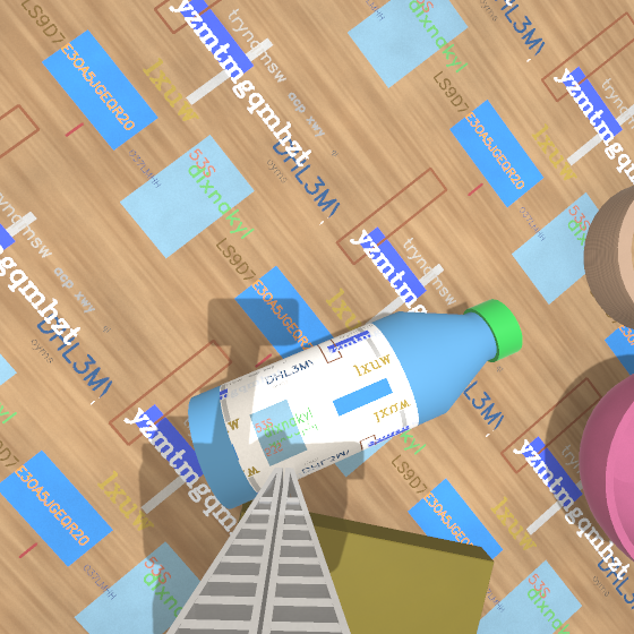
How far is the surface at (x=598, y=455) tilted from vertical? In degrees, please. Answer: 4°
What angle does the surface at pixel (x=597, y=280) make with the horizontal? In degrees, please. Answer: 90°
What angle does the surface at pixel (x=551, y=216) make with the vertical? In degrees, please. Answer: 90°
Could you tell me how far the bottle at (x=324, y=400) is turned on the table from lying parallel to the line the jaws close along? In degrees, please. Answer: 23°
